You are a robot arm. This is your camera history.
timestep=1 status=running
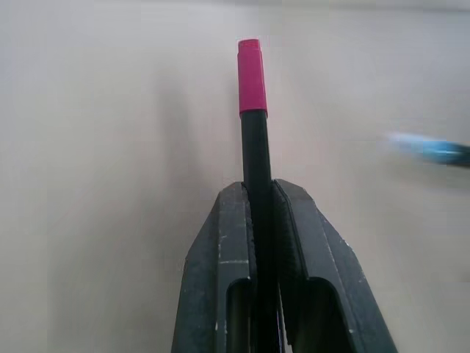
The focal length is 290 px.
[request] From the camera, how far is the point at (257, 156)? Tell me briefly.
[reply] 9.2 centimeters, roughly.
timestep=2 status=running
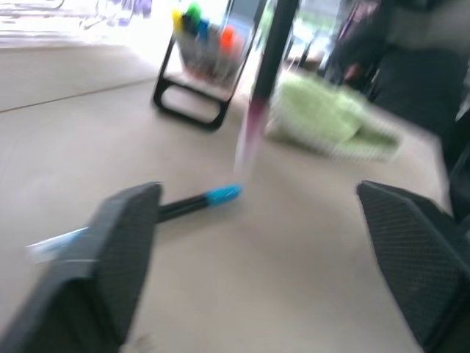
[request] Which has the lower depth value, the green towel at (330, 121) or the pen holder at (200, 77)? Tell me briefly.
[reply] I'd say the pen holder.
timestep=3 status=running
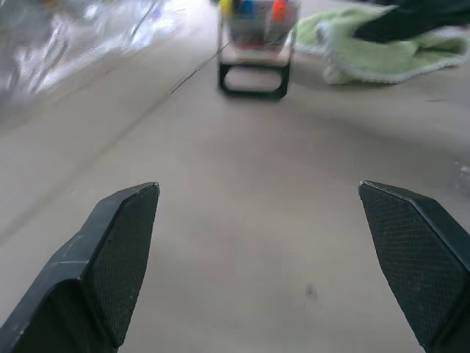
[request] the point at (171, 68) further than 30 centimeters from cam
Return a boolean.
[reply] true
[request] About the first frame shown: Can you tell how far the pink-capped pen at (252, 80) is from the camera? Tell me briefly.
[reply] 10.2 centimeters, roughly.
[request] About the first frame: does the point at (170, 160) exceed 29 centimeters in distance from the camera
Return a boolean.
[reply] false
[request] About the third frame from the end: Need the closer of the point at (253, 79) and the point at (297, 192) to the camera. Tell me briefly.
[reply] The point at (297, 192) is closer to the camera.
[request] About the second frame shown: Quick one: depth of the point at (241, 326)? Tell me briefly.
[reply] Roughly 15.0 centimeters from the viewpoint.
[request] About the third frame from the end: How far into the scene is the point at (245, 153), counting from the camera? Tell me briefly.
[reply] The point at (245, 153) sits about 9.4 centimeters away.
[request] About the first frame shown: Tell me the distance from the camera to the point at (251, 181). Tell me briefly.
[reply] Close to 8.8 centimeters.
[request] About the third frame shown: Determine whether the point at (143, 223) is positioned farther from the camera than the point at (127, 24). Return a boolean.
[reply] false
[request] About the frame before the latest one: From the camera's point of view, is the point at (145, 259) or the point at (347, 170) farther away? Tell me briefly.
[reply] the point at (347, 170)
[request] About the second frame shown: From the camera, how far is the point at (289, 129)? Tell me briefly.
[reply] It's about 32.5 centimeters away.
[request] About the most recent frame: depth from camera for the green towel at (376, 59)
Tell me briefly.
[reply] Somewhere near 32.9 centimeters.
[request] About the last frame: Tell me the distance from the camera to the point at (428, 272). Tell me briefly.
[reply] That's 6.5 centimeters.
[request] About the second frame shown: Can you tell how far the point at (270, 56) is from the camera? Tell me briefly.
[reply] About 12.5 centimeters from the camera.
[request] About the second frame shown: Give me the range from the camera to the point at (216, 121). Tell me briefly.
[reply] Approximately 31.0 centimeters.
